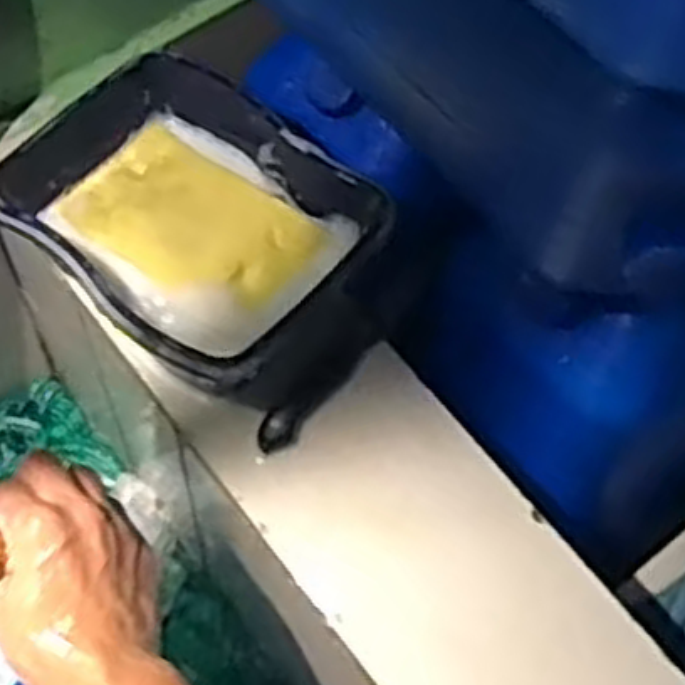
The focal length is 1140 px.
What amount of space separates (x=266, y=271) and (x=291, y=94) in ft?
0.47

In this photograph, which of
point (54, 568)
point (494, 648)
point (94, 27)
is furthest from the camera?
point (94, 27)

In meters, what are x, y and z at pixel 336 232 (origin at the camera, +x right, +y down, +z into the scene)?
(-0.004, -0.067, 0.689)

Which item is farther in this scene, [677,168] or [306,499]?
[306,499]

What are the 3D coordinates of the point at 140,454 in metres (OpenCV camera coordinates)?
(-0.182, 0.100, 1.023)

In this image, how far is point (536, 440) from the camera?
28.51 inches

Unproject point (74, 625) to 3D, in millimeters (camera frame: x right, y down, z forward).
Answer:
(-121, 127, 514)

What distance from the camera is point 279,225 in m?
0.69

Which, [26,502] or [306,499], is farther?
[306,499]

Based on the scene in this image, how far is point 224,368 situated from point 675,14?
0.975 feet

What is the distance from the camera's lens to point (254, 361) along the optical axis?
2.015 feet

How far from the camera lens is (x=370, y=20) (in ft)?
2.20

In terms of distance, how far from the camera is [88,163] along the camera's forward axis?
712mm

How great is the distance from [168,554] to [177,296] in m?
0.39

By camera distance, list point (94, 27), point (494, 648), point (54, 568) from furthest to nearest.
point (94, 27), point (494, 648), point (54, 568)

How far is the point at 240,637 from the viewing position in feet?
3.10

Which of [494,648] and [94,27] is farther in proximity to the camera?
[94,27]

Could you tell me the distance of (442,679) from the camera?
24.42 inches

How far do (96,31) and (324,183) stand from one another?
0.21 metres

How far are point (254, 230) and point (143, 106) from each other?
0.382 feet

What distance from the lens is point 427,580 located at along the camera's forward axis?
0.64 m

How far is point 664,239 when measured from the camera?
0.55 m

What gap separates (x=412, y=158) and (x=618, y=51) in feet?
0.83
